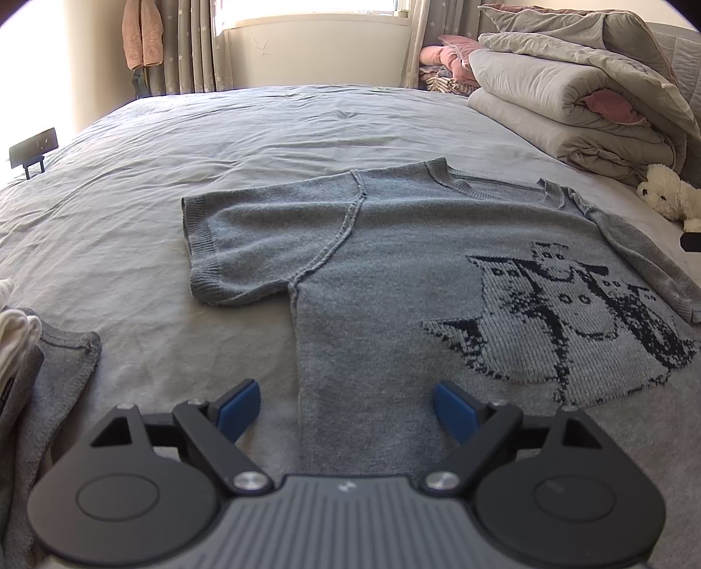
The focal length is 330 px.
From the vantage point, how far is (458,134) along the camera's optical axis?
0.575m

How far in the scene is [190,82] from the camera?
1744mm

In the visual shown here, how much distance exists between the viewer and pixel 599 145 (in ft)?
1.626

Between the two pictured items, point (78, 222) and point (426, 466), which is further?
point (78, 222)

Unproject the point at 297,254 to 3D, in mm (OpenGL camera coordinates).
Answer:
(-34, 37, -228)

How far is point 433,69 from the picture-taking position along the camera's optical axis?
158.6 cm

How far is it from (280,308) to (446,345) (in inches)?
3.91

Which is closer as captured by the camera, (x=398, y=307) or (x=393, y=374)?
(x=393, y=374)

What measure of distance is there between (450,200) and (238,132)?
1.432ft

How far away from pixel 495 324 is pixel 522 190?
0.919 ft

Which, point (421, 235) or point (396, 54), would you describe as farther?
point (396, 54)

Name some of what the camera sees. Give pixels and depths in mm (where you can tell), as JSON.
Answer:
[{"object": "plush toy", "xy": [670, 197]}, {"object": "bed", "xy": [263, 131], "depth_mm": 521}]

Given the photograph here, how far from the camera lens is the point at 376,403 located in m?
0.148

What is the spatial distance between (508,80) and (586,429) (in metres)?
0.932

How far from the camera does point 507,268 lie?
0.759ft

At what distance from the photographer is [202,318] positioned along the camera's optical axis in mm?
187

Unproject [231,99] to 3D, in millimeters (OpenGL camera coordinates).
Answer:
(-394, 719, -914)

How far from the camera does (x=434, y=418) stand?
142mm
